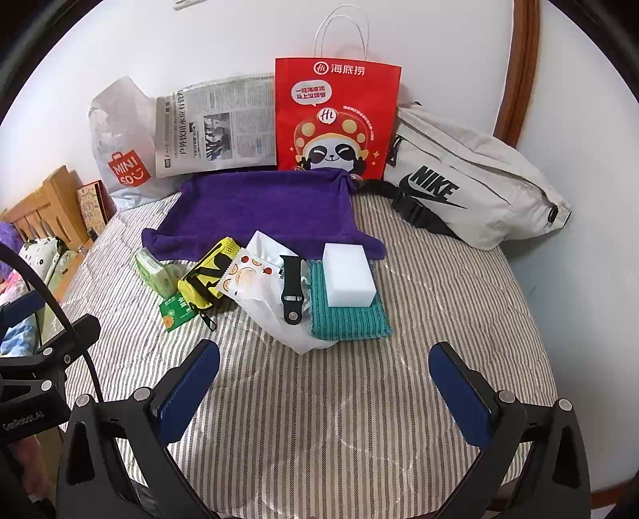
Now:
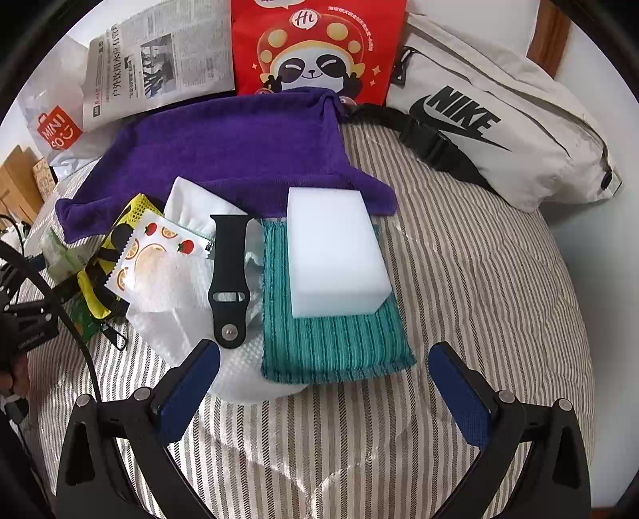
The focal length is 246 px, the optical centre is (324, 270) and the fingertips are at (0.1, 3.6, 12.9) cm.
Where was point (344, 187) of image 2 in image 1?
[353, 243]
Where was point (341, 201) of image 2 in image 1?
[352, 251]
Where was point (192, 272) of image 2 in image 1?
[272, 284]
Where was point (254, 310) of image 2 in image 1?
[305, 306]
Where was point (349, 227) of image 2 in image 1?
[356, 265]
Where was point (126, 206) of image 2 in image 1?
[216, 243]
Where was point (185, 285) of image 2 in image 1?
[268, 290]
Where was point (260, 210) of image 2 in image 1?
[305, 255]
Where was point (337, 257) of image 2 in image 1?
[350, 278]
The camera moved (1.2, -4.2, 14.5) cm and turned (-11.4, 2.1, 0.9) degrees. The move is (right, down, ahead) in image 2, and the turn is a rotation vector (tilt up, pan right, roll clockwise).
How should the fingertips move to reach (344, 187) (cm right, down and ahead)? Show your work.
Same point in image 1: (353, 243)
Lens distortion: small
Without the rotation = (353, 243) rotated by (11.4, -2.1, -0.9) degrees = (344, 191)
Disparity in y = 191 - 187 = 4 px, too small to triangulate
Depth: about 19.3 cm
Right of the camera: about 1.7 cm
Down from the camera: about -6.8 cm
Offset = (right, down, depth) - fingertips = (1.7, -6.8, 19.3) - (0.1, 3.6, 12.9) = (1.6, -10.4, 6.4) cm
Is that point where the fingertips would close? no
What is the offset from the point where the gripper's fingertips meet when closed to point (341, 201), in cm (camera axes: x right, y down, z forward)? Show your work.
Same point in image 1: (352, 251)
Lens distortion: small
Without the rotation = (352, 251) rotated by (11.4, -2.1, -0.9) degrees = (343, 200)
Disparity in x = 343 - 341 = 2 px, too small to triangulate
Depth: about 15.5 cm
Right of the camera: about 1.1 cm
Down from the camera: about -4.5 cm
Offset = (right, down, depth) - fingertips = (1.1, -4.5, 15.5) - (0.1, 3.6, 12.9) = (1.0, -8.1, 2.6) cm
Is that point where the fingertips would close? no
